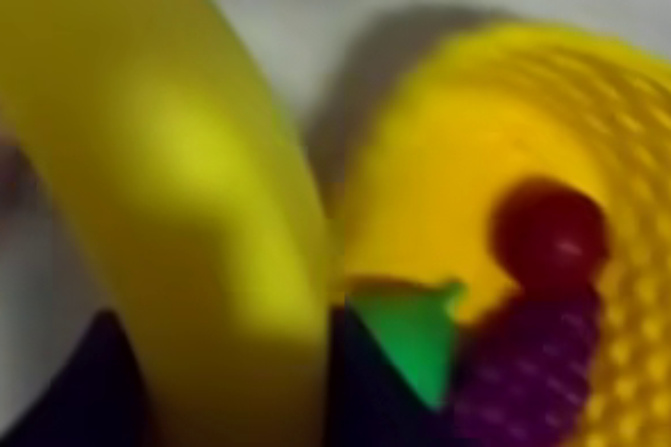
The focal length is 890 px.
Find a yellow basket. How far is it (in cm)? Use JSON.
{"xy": [535, 99], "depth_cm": 36.1}
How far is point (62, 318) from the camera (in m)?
0.349
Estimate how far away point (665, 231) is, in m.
0.352
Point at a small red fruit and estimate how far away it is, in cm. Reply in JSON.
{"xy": [546, 224], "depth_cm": 34.3}
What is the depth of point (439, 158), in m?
0.367
